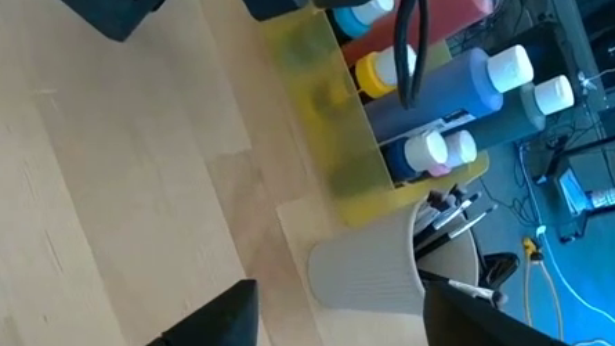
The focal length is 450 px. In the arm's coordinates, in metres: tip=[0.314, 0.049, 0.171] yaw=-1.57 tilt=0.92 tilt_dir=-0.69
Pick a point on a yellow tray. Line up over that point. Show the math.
Yellow tray: pixel (301, 44)
Spot straight below the gripper: (104, 333)
Offset right in the image: about 0.110 m
Offset up in the image: about 0.227 m
Image right, in the arm's axes = (cos(yaw), sin(yaw)) = (cos(-1.57), sin(-1.57)) = (0.001, -1.000)
Image up, in the arm's axes = (-sin(yaw), cos(yaw)) = (1.000, 0.001)
Move = offset right * image right + offset up * image up = 0.110 * (0.001, -1.000) + 0.227 * (1.000, 0.001) = (0.227, -0.110) m
New position = tip + move = (0.314, 0.049) + (0.227, -0.110) = (0.541, -0.061) m
Distance to move = sqrt(0.227^2 + (-0.110)^2) = 0.252 m
Lined up before the move (within 0.02 m)? 0.252 >= 0.02, so no
